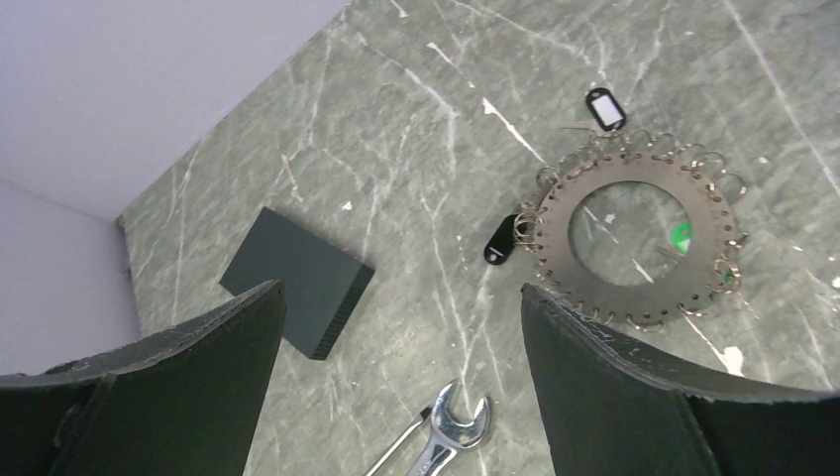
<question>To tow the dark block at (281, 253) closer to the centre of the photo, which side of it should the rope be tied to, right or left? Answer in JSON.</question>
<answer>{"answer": "right"}</answer>
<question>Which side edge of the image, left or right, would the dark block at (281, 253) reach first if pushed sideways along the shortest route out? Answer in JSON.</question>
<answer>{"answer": "left"}</answer>
